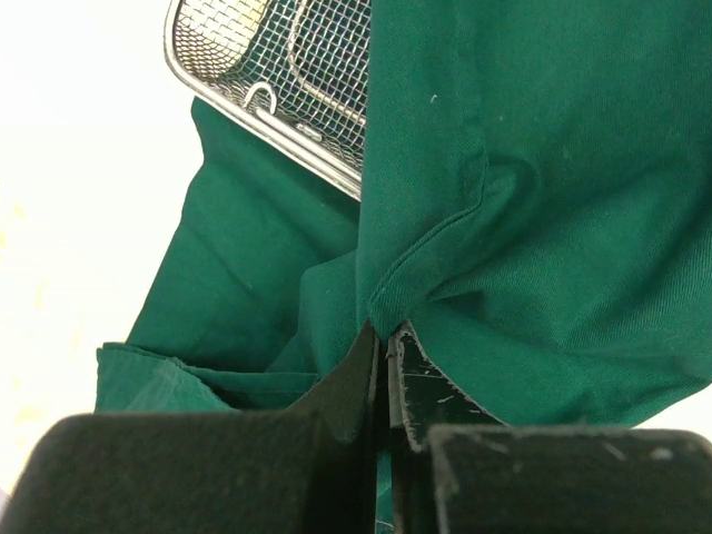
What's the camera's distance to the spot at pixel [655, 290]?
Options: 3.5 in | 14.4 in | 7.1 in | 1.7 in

7.1 in

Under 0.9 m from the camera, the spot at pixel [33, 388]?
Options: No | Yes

Yes

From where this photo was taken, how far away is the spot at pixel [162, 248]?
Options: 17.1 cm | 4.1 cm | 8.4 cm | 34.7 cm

34.7 cm

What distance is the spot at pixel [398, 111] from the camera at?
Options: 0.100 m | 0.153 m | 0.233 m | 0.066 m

0.153 m

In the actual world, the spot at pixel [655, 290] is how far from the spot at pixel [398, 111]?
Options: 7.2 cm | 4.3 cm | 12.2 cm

12.2 cm

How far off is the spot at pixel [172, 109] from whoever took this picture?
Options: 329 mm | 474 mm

329 mm

